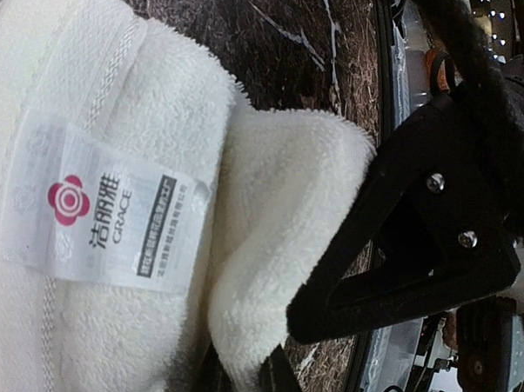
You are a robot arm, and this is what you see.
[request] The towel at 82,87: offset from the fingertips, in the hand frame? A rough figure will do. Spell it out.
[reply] Left by two inches, then up by three inches, then forward by zero inches.
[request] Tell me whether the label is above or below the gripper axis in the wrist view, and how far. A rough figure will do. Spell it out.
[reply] Up by two inches.
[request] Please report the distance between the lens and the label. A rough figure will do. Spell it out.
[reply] Three inches.
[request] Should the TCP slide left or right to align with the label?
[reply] Left.
